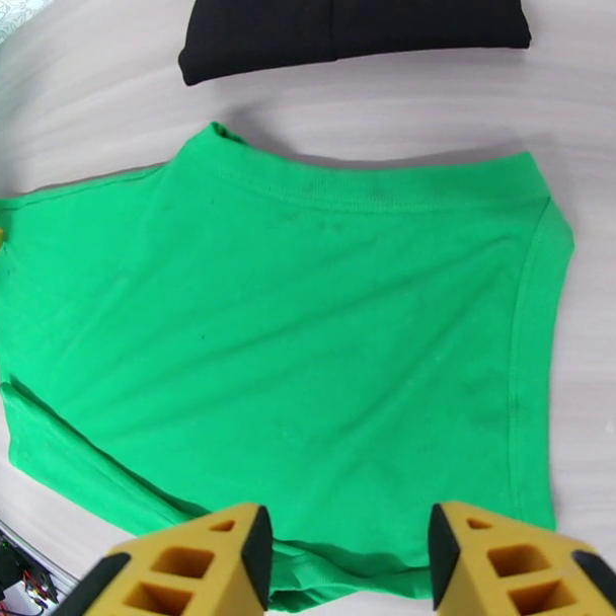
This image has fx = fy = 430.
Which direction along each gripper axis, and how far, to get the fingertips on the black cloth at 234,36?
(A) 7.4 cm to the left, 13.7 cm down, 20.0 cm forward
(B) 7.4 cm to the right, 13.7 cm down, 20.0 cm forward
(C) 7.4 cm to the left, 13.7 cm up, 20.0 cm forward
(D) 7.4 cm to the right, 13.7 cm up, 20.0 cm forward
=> (C) 7.4 cm to the left, 13.7 cm up, 20.0 cm forward
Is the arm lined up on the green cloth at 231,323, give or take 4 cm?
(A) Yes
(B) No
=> (B) No
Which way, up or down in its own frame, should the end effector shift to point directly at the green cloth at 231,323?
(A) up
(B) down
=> (B) down
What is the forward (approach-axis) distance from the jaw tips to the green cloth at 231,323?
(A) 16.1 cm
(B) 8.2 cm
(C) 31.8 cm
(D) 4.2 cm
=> (A) 16.1 cm
